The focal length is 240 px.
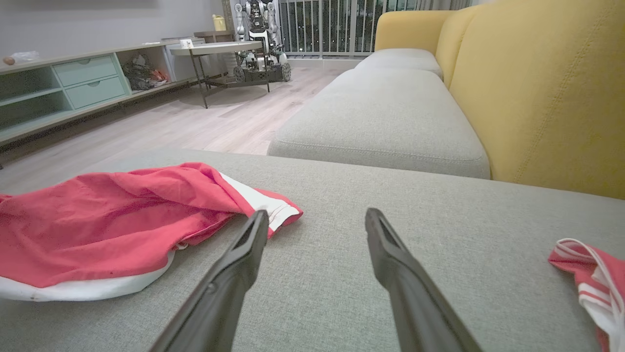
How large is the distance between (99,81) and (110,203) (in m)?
2.022

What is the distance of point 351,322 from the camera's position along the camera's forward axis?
7.81 inches

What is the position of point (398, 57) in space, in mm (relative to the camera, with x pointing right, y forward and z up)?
(583, 1643, 799)

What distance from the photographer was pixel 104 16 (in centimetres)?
185.1

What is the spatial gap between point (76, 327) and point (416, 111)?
780 mm

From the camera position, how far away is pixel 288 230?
290 mm

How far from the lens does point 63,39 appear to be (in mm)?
1648

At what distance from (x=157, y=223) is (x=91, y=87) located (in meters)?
2.043

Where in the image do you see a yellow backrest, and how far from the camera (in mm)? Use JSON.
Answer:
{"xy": [547, 83], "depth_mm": 407}

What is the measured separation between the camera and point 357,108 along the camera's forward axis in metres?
0.720

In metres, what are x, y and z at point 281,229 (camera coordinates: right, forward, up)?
(-0.037, 0.292, -0.065)

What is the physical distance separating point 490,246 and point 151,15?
2.990m

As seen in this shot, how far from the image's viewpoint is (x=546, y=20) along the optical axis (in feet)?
1.455

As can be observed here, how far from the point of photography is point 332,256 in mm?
254

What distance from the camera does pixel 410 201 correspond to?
327 mm

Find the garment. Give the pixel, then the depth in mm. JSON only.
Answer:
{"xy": [108, 220], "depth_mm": 265}

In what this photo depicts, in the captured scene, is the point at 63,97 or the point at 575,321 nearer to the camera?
the point at 575,321

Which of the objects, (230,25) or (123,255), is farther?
(230,25)

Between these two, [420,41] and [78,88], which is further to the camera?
[420,41]
